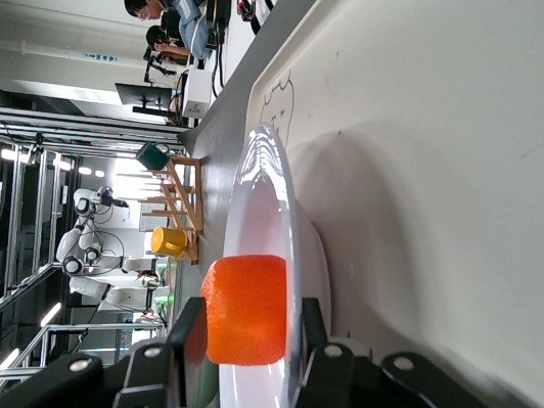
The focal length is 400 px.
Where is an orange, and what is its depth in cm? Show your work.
Position in the image: (243, 286)
Endpoints: (243, 256), (243, 364)
Apparent size = 364 - 256 = 108 px
Physical size ~ 6.0 cm
Depth = focal length * physical size / apparent size = 400 * 6.0 / 108 = 22.2 cm
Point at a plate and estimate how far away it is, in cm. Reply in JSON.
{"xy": [267, 220], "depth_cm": 29.2}
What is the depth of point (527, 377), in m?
0.095
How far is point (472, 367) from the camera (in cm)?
11.2
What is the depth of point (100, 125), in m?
1.355
